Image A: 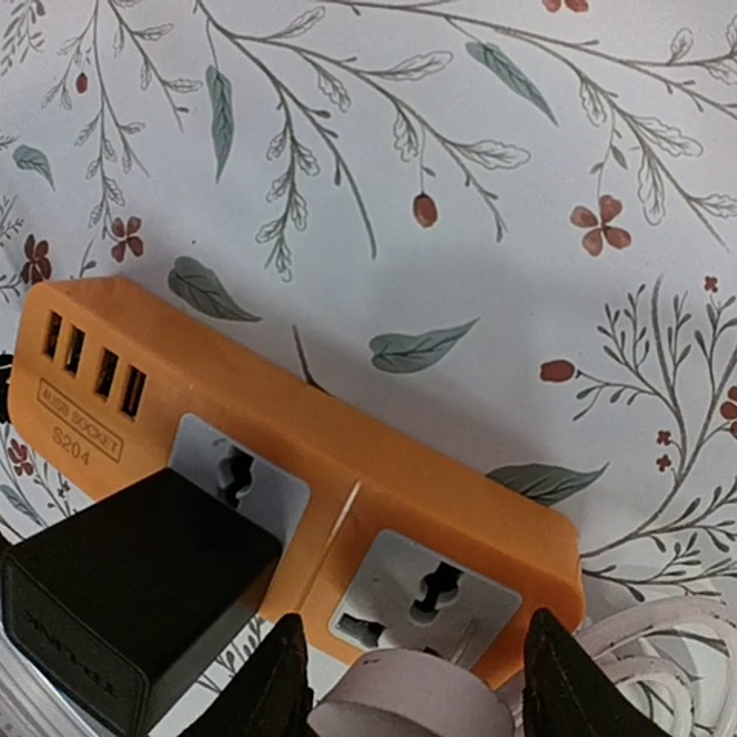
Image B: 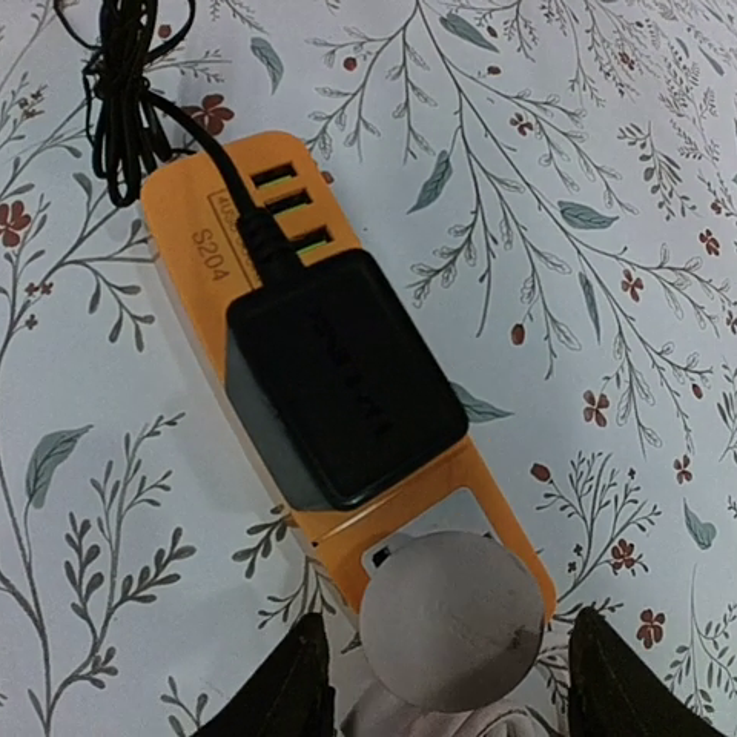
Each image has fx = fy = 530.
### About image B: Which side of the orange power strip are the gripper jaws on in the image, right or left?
Right

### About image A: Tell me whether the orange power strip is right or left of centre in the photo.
Left

